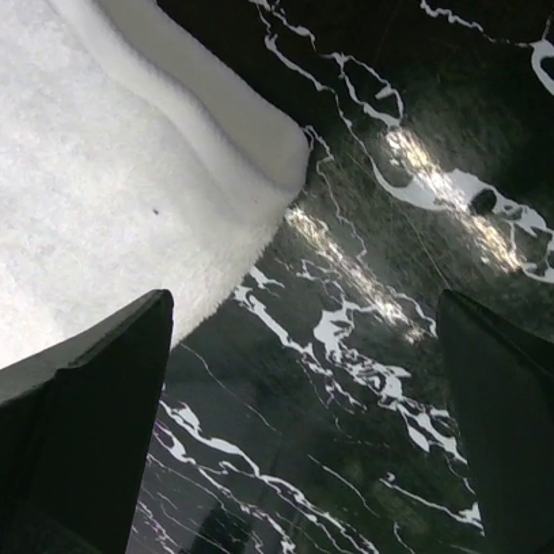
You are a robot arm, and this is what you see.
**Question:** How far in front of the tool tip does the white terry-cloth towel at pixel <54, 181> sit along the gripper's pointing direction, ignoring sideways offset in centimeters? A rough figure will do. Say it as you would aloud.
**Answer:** Seven centimetres

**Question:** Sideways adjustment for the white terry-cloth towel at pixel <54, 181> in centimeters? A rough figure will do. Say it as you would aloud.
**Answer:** Left by ten centimetres

